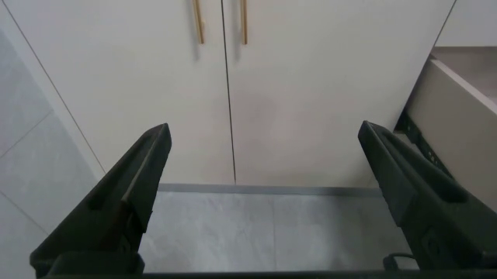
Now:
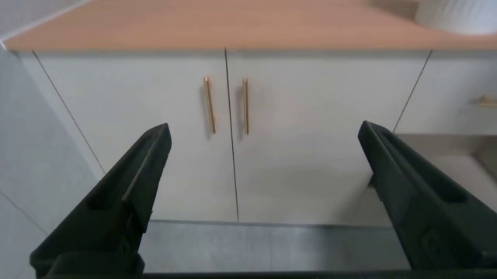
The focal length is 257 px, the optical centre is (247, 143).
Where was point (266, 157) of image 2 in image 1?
[269, 88]
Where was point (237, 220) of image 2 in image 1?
[234, 183]
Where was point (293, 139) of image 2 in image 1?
[303, 58]
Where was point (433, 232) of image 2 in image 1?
on the gripper
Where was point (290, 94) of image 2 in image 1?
out of view
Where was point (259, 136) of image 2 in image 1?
[261, 53]
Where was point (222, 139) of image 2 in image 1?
[214, 59]
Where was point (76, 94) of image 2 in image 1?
out of view
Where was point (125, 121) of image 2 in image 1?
[89, 33]
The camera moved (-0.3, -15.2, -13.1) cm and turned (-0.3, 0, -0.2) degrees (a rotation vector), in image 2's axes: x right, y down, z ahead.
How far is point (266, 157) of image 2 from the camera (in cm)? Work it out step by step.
In image 1: (269, 88)
Lens distortion: small
With the camera's turn undone = (269, 88) rotated by (0.3, 0, 0.2) degrees = (269, 87)
Parallax in y = 87 - 157 = -70 px
Pixels from centre = 87 - 143 = -56 px
Depth = (focal length * move down - pixels from centre * move ahead) / parallax = (257 * (-15.2) - (-56) * (-13.1)) / (-70) = (-3906.4 - 733.6) / (-70) = -4640 / (-70) = 66.3 cm
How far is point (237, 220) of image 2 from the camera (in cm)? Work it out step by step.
In image 1: (234, 183)
Lens distortion: small
With the camera's turn undone = (234, 183) rotated by (0.3, 0, 0.2) degrees = (234, 182)
Parallax in y = 182 - 220 = -38 px
Pixels from centre = 182 - 143 = 39 px
Depth = (focal length * move down - pixels from centre * move ahead) / parallax = (257 * (-15.2) - 39 * (-13.1)) / (-38) = (-3906.4 - (-510.9)) / (-38) = -3395.5 / (-38) = 89.4 cm
